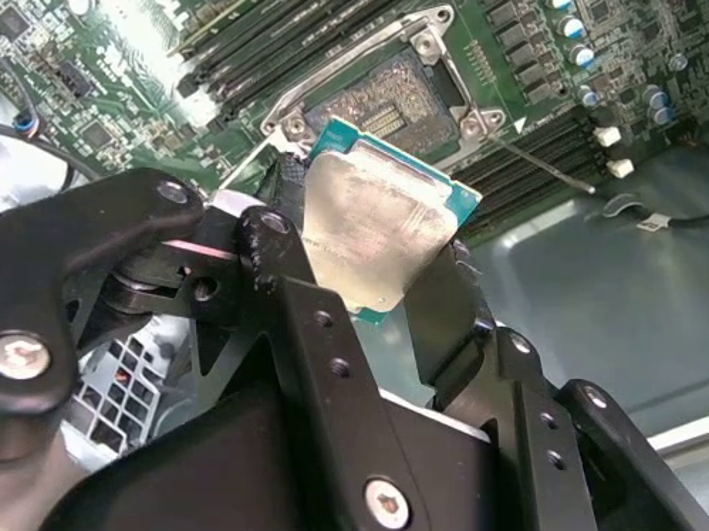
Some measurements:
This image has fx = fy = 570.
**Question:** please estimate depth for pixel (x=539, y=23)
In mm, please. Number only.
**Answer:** 249

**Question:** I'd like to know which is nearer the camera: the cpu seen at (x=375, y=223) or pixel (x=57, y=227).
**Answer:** pixel (x=57, y=227)

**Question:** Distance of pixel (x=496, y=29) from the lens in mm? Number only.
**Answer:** 250

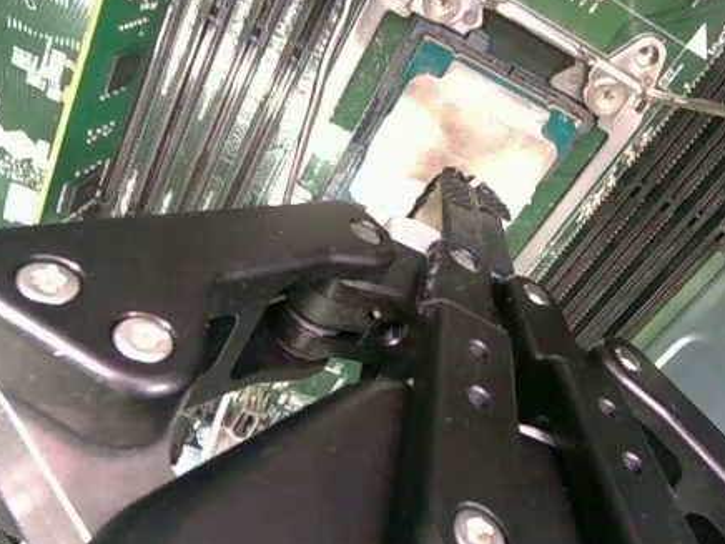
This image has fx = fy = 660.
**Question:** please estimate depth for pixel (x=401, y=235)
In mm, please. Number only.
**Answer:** 132

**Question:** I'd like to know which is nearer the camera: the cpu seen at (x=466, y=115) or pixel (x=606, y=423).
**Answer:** pixel (x=606, y=423)

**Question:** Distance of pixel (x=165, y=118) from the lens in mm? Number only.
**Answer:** 168

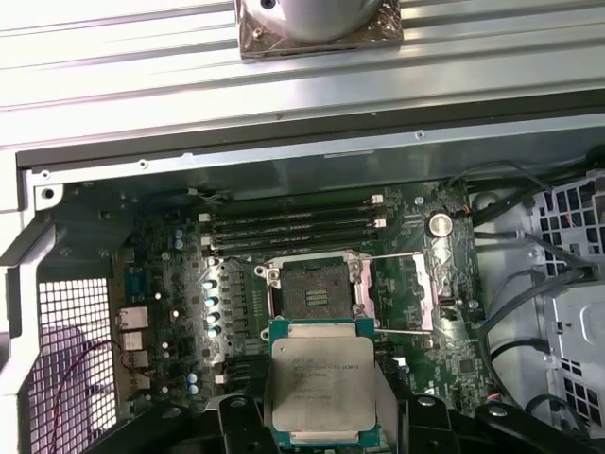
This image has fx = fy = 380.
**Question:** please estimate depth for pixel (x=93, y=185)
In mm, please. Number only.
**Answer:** 229

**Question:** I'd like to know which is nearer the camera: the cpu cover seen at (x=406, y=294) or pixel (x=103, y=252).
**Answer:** pixel (x=103, y=252)

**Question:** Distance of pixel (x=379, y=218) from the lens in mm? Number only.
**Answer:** 317

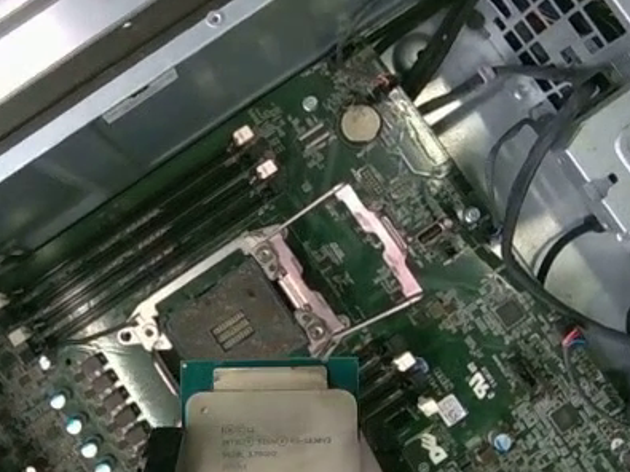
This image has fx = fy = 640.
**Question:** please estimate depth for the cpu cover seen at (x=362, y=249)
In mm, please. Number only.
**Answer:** 330

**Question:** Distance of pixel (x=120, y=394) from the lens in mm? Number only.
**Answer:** 308

